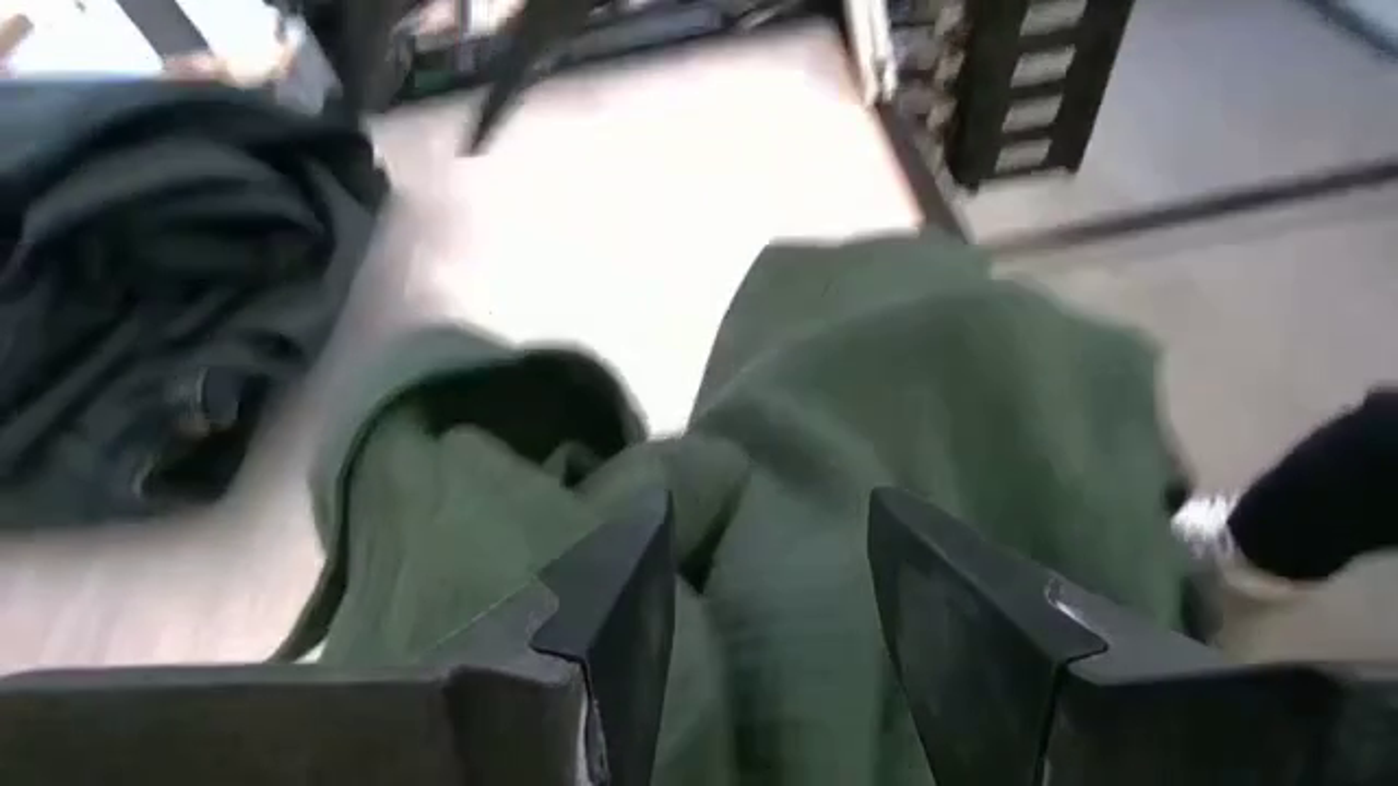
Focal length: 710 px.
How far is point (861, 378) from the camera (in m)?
0.256
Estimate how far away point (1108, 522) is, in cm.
21.2
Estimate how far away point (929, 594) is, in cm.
8.2
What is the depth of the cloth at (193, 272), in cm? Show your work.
Physical size: about 19.1 cm
Opposite edges: (193, 84), (193, 501)
Size in the image = 501 - 84 = 417 px
Depth = focal length * physical size / size in the image = 710 * 19.1 / 417 = 32.5 cm
